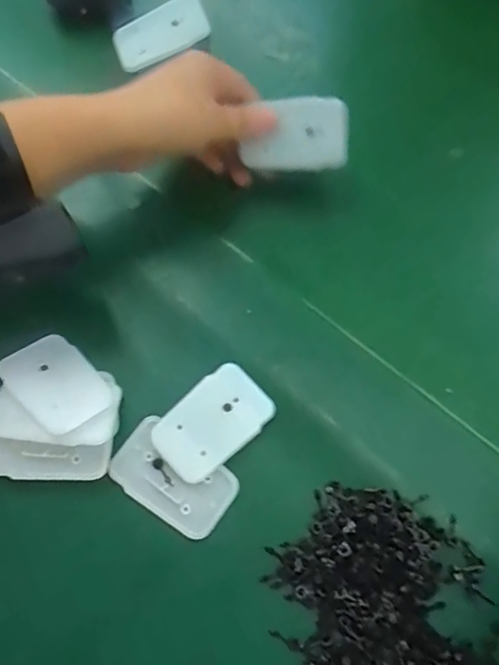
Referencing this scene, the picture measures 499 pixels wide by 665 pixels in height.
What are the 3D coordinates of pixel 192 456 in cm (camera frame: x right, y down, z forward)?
(-3.3, 7.2, 31.6)

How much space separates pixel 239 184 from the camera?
0.380 m

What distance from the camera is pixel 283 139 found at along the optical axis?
0.355 metres

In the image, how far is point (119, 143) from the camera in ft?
0.965

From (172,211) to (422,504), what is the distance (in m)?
0.249

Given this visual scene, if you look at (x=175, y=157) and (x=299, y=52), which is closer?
(x=175, y=157)

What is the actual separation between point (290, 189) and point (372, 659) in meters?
0.294

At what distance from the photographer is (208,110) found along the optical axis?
32.0 cm

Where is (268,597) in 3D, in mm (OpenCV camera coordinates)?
(11, 146, 301)

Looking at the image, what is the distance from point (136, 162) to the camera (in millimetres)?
316

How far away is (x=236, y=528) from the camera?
31.3 centimetres

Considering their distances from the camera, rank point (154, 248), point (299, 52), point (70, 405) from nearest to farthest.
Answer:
point (70, 405) → point (154, 248) → point (299, 52)

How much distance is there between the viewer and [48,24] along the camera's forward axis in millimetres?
1029

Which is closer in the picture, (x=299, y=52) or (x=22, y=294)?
(x=22, y=294)

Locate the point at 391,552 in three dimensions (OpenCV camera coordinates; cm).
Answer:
(7.8, 12.1, 30.2)

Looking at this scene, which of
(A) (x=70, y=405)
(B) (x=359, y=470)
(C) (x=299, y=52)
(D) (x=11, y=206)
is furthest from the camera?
(C) (x=299, y=52)

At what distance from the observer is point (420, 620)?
0.297 m

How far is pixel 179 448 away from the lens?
317 mm

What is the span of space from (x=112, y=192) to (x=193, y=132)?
0.255 ft

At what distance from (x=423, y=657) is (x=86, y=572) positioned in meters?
0.190

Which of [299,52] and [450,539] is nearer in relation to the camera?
[450,539]

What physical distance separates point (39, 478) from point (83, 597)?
72 mm

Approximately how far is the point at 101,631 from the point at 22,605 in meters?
0.047
